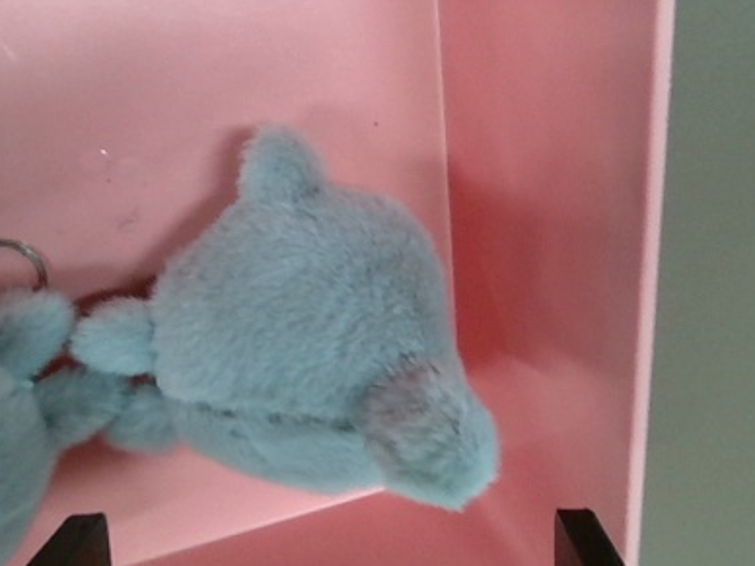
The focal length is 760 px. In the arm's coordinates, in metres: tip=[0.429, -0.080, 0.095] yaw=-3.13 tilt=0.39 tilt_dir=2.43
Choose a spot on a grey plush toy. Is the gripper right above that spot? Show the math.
Grey plush toy: pixel (308, 347)
Going straight down, the gripper lands at: (297, 432)
Offset right in the picture ≈ 0.004 m
Offset up in the picture ≈ 0.024 m
Picture right, in the arm's axes = (cos(yaw), sin(yaw)) = (cos(-3.13), sin(-3.13)) = (-1.000, -0.012)
Picture up, in the arm's axes = (-sin(yaw), cos(yaw)) = (0.012, -1.000)
Move = offset right × picture right + offset up × picture up = 0.004 × (-1.000, -0.012) + 0.024 × (0.012, -1.000) = (-0.004, -0.024) m
Goal = tip + move = (0.429, -0.080) + (-0.004, -0.024) = (0.425, -0.104) m
Length of the move = √((-0.004)² + (-0.024)²) = 0.024 m
Lined up (within 0.02 m)? 0.024 ≥ 0.02, so no
